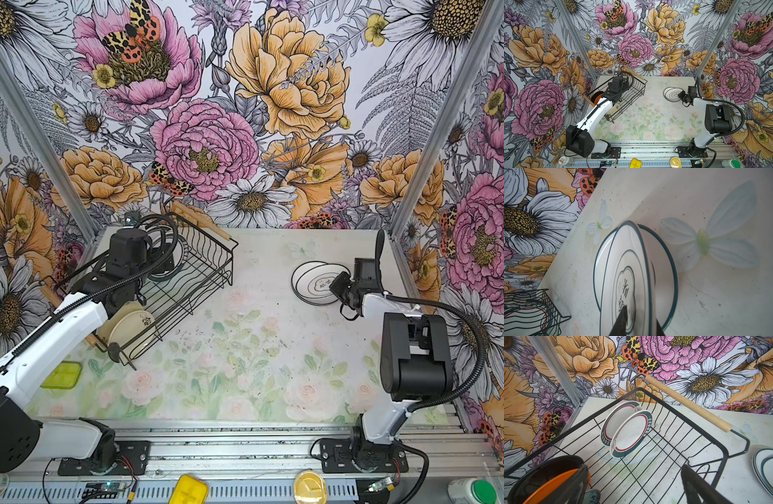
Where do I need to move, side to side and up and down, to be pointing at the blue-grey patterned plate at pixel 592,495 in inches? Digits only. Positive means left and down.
[4.4, 8.1]

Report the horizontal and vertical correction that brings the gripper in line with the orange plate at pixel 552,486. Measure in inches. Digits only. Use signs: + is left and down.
[6.8, 4.8]

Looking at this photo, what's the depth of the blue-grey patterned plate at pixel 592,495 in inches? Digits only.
10.1

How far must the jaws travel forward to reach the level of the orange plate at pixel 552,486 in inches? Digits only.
2.3

